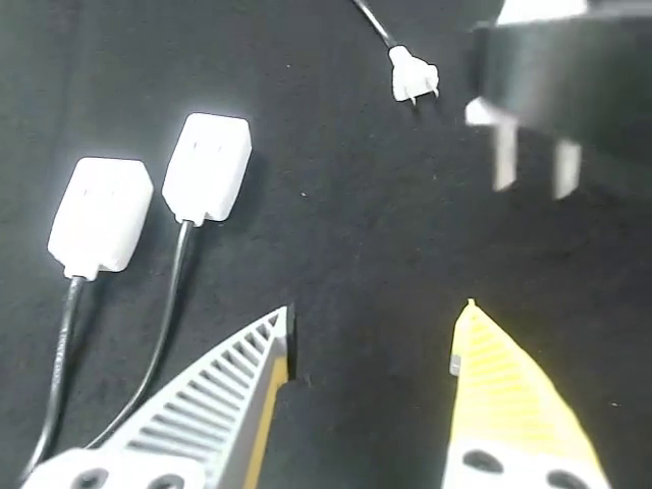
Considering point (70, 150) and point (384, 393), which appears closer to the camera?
point (384, 393)

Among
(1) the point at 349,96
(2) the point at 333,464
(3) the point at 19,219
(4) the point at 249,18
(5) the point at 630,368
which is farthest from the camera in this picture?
(4) the point at 249,18

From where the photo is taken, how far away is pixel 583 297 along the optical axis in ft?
0.671

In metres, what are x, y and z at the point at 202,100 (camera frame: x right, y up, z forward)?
(-0.061, 0.075, 0.252)

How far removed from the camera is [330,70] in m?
0.265

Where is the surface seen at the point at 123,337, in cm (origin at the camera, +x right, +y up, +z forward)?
(-7.8, -4.1, 19.0)

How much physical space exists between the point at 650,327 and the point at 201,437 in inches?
7.95

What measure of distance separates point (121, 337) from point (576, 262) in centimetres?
20.1

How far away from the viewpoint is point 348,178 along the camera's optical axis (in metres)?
0.231

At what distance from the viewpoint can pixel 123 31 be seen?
0.276m

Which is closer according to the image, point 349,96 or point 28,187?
point 28,187

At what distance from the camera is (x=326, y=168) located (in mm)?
233

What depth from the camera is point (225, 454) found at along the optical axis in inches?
3.08

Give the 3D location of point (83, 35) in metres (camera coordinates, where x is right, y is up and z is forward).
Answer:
(-0.136, 0.119, 0.273)

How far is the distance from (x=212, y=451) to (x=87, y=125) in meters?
0.213

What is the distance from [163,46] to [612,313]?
0.269 meters

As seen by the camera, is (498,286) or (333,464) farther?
(498,286)

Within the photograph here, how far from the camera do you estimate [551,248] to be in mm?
216

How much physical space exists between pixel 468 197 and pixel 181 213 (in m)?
0.136

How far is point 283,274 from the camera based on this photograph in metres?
0.205

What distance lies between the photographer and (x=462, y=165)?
237 millimetres

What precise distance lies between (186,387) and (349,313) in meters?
0.112

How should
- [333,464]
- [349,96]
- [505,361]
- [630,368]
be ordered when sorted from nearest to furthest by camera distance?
[505,361], [333,464], [630,368], [349,96]
